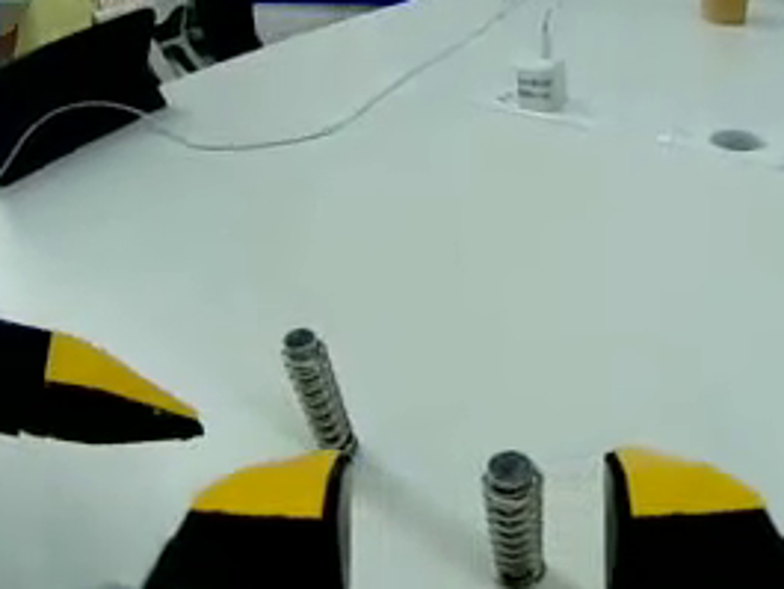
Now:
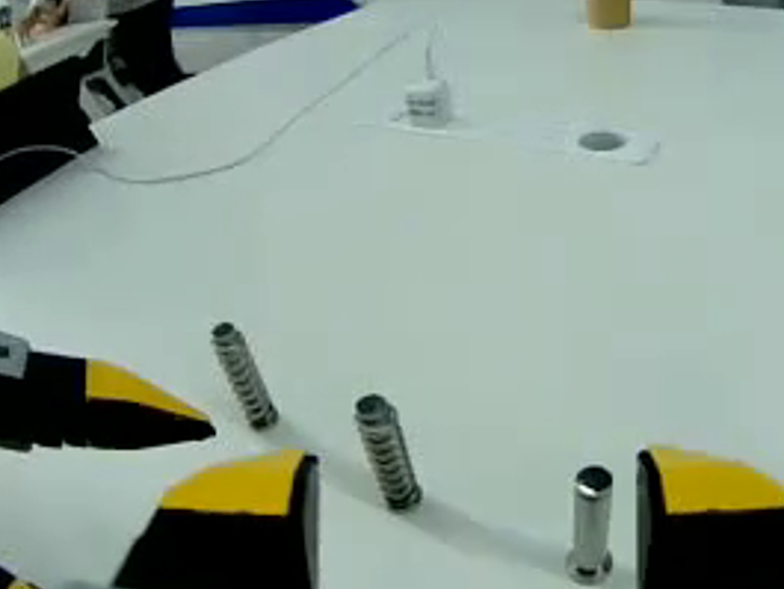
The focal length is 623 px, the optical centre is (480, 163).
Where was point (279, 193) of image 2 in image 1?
[369, 170]
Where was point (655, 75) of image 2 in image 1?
[779, 75]
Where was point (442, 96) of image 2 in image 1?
[557, 77]
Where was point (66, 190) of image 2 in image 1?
[127, 151]
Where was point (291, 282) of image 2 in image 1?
[381, 273]
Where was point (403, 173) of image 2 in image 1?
[513, 157]
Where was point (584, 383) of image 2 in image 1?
[743, 424]
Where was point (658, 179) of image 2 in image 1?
out of view
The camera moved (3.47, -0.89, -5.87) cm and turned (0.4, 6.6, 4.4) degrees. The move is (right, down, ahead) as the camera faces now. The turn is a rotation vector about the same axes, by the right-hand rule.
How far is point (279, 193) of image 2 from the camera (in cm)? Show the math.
In image 1: (369, 170)
Lens distortion: too large to triangulate
Depth ~ 49.8 cm
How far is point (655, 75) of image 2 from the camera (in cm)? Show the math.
In image 1: (779, 75)
Lens distortion: too large to triangulate
Depth ~ 66.9 cm
